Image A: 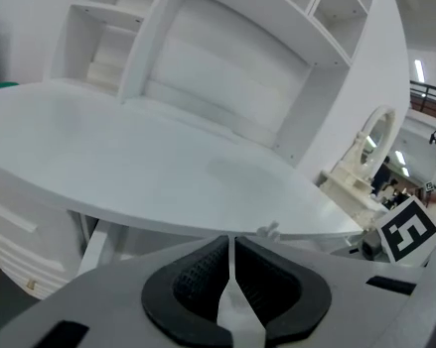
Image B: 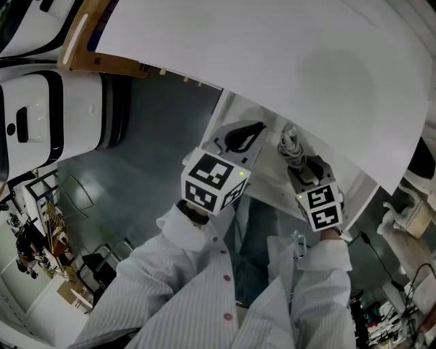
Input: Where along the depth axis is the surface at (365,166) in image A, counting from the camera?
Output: From the lens, the surface at (365,166) in image A is about 107.1 cm away.
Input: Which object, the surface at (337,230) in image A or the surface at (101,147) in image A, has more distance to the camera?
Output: Of the surface at (337,230) in image A and the surface at (101,147) in image A, the one sitting further away is the surface at (337,230) in image A.
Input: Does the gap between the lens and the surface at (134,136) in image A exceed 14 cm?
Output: yes
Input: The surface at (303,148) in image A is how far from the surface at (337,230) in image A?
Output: The distance from the surface at (337,230) in image A to the surface at (303,148) in image A is 42.2 cm.
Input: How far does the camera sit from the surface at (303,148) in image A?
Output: The surface at (303,148) in image A lies at roughly 58.5 cm from the camera.
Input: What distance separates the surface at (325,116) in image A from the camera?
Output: The photo places the surface at (325,116) in image A at a depth of 50.0 cm.
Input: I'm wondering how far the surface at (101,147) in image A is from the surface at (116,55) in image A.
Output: The real-world distance between the surface at (116,55) in image A and the surface at (101,147) in image A is approximately 54.5 cm.
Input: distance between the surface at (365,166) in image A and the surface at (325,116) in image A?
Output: The direct distance between the surface at (365,166) in image A and the surface at (325,116) in image A works out to 113.9 cm.
